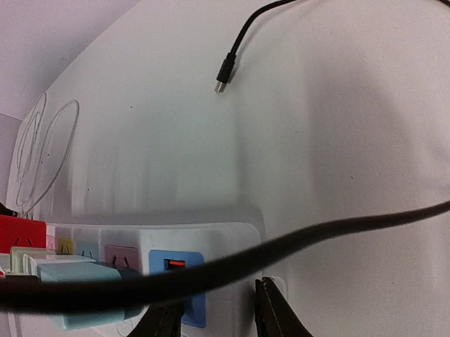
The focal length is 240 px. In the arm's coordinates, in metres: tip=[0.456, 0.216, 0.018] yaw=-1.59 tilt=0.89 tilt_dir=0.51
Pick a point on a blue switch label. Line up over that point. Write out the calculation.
Blue switch label: pixel (158, 262)
Where the gripper would land: (218, 292)
Gap right in the picture: about -0.030 m
Gap up in the picture: about 0.011 m
Picture right, in the arm's axes = (cos(yaw), sin(yaw)) = (cos(-1.59), sin(-1.59)) = (-0.019, -1.000)
Picture up, in the arm's axes = (-sin(yaw), cos(yaw)) = (1.000, -0.019)
Move = gap right * picture right + gap up * picture up = -0.030 * (-0.019, -1.000) + 0.011 * (1.000, -0.019) = (0.012, 0.030) m
Goal = tip + move = (0.456, 0.216) + (0.012, 0.030) = (0.468, 0.246) m
Length of the move = sqrt(0.012^2 + 0.030^2) = 0.032 m
Lined up before moving (within 0.02 m)? 0.032 >= 0.02, so no
